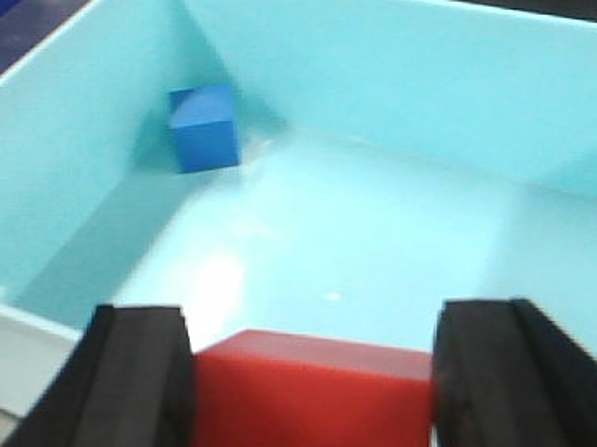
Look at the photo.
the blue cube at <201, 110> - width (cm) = 3.4
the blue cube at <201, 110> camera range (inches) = 17.7
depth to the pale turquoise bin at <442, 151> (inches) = 18.0
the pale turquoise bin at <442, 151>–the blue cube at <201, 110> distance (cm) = 13.7
